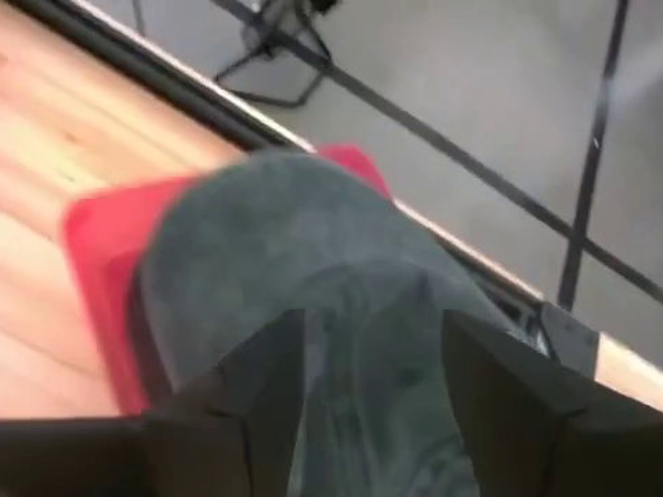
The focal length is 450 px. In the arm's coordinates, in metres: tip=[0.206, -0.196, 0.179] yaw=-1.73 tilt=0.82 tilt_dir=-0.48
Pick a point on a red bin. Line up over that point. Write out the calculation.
Red bin: pixel (98, 262)
Spot straight below the gripper: (251, 400)
Error right in the picture ~ -0.093 m
Error up in the picture ~ 0.059 m
Picture right, in the arm's axes = (cos(yaw), sin(yaw)) = (cos(-1.73), sin(-1.73)) = (-0.159, -0.987)
Picture up, in the arm's axes = (-sin(yaw), cos(yaw)) = (0.987, -0.159)
Move = error right * picture right + error up * picture up = -0.093 * (-0.159, -0.987) + 0.059 * (0.987, -0.159) = (0.073, 0.082) m
Target = tip + move = (0.206, -0.196) + (0.073, 0.082) = (0.279, -0.114) m
Length of the move = sqrt(0.073**2 + 0.082**2) = 0.110 m
Lined up to begin with (within 0.02 m)? 0.110 >= 0.02, so no
